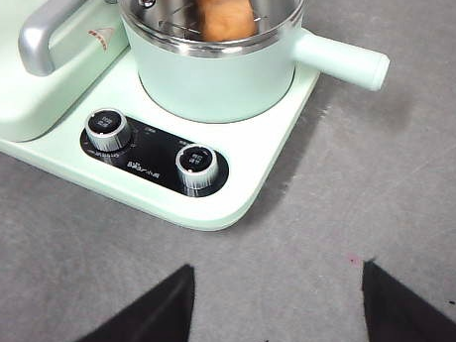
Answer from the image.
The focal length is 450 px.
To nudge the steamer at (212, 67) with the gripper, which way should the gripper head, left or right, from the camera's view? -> Left.
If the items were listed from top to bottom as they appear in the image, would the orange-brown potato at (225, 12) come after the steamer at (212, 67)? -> No.
